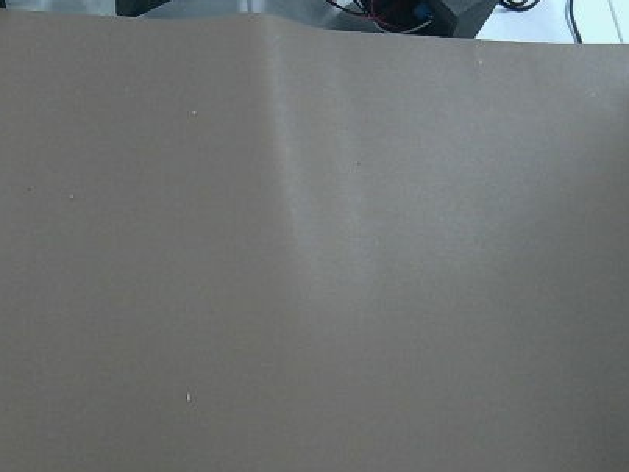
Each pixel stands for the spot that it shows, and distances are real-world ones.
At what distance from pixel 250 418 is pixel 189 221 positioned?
11.6cm

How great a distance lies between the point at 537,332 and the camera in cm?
42.3

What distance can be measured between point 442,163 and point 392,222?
0.056m

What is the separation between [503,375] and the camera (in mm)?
407

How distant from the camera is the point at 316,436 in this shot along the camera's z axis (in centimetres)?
37.4

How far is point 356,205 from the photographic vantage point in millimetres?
437

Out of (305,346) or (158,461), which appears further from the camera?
(305,346)

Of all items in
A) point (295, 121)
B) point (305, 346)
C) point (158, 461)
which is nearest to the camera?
point (158, 461)

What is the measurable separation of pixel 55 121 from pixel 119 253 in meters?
0.092

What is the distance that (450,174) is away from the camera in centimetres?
45.8

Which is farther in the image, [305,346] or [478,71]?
[478,71]

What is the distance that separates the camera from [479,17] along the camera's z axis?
53.6cm

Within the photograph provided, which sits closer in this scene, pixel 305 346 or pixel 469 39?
pixel 305 346

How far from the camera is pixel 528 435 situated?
39.5 cm

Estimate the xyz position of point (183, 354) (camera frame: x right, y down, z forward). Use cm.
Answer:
(-6.9, 6.2, 38.0)

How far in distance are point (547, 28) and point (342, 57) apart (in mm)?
271

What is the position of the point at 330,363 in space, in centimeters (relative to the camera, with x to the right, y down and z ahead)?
(0.8, 6.9, 39.2)

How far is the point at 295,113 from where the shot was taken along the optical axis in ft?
1.496

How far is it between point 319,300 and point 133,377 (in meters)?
0.108

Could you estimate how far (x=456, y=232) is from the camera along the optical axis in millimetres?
441

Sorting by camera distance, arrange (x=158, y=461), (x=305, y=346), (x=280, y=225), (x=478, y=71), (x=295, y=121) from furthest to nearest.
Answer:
(x=478, y=71)
(x=295, y=121)
(x=280, y=225)
(x=305, y=346)
(x=158, y=461)

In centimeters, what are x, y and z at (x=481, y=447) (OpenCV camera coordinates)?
(9.0, 11.4, 38.7)

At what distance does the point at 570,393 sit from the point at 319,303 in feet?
0.498
